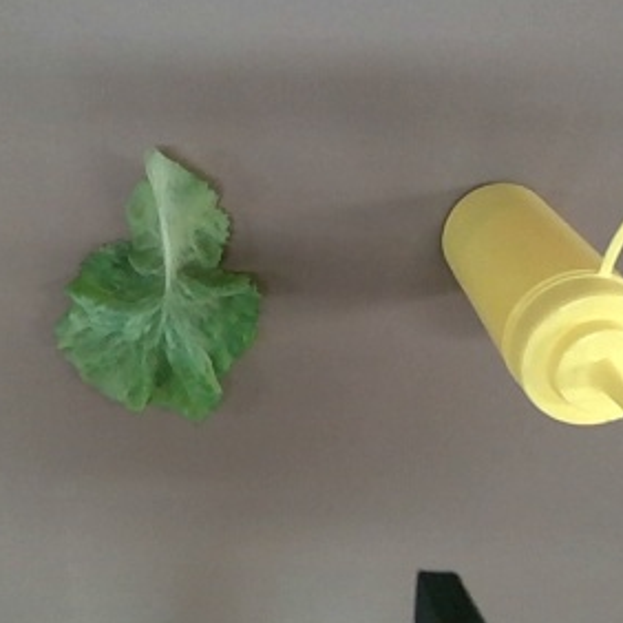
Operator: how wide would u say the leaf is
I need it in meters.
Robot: 0.109 m
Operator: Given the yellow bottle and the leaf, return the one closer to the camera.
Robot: The yellow bottle
